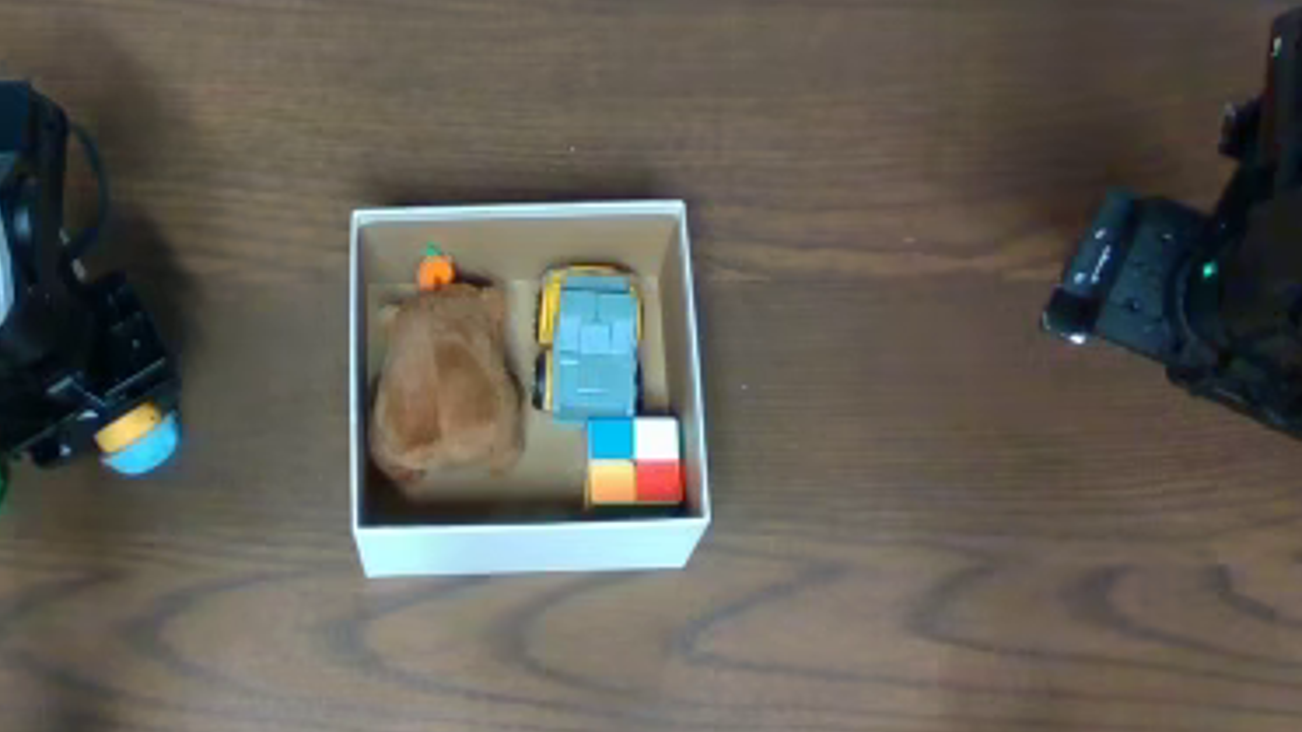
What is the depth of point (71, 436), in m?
0.832
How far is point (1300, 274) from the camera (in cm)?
51.3
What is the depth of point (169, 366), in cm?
82.6
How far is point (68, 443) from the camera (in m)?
0.836
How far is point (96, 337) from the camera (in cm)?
80.6
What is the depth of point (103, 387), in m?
0.824
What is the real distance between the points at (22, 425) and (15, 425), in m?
0.004
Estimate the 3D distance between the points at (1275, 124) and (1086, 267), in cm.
12.0
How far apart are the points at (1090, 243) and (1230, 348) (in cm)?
8.9
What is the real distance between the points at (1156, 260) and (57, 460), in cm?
54.1
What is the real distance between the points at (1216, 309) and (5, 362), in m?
0.527
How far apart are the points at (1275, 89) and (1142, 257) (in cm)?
10.2
